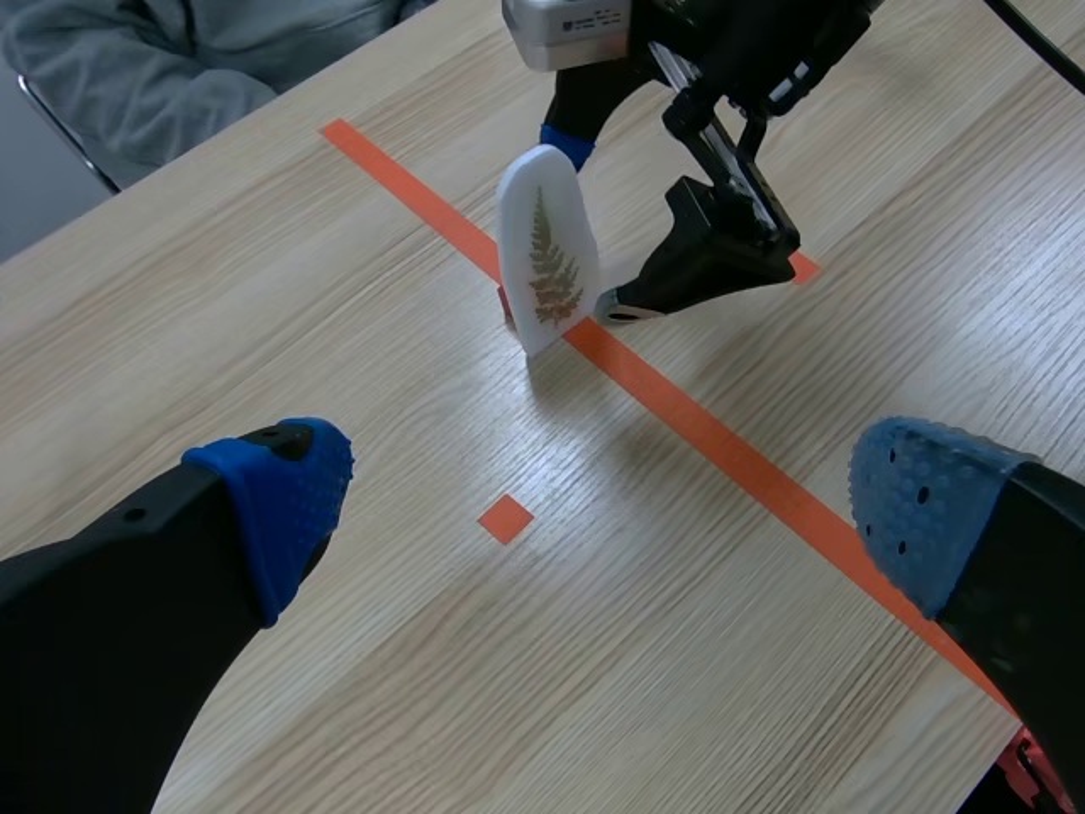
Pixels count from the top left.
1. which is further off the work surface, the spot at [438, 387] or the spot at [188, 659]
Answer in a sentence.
The spot at [188, 659] is higher.
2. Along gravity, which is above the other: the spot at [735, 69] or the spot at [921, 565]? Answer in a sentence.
It's the spot at [921, 565].
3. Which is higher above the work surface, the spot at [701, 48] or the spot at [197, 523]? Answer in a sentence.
It's the spot at [197, 523].
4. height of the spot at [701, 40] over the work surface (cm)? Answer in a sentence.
It's 13.8 centimeters up.
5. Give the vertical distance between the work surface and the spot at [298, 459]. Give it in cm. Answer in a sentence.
It's 21.8 centimeters up.
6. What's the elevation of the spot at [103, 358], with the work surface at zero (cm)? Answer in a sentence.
Its height is 0.0 centimeters.
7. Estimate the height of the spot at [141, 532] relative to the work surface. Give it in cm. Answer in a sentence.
Its height is 23.9 centimeters.
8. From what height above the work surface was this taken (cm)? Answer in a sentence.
The camera is at 30.0 centimeters.
